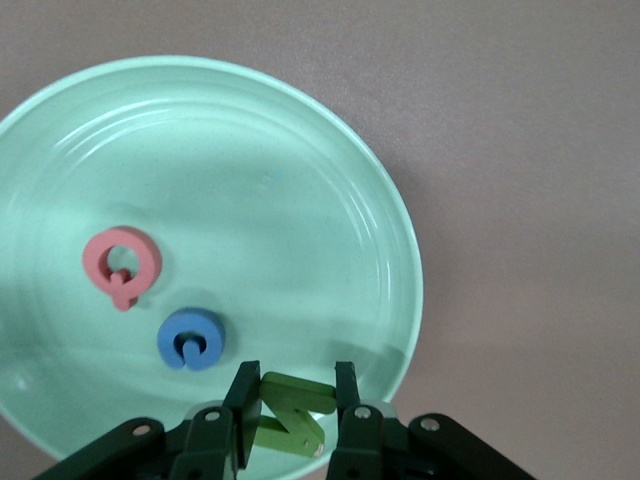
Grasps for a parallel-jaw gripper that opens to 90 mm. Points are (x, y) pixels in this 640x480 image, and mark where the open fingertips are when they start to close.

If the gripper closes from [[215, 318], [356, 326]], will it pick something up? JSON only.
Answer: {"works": false, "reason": "finger_hits_object"}

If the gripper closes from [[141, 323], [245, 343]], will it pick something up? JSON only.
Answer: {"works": true}

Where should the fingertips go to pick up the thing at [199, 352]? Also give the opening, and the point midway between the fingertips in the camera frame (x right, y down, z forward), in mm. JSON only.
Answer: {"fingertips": [[146, 321], [236, 355]], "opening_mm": 46, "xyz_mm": [-63, 47, 188]}

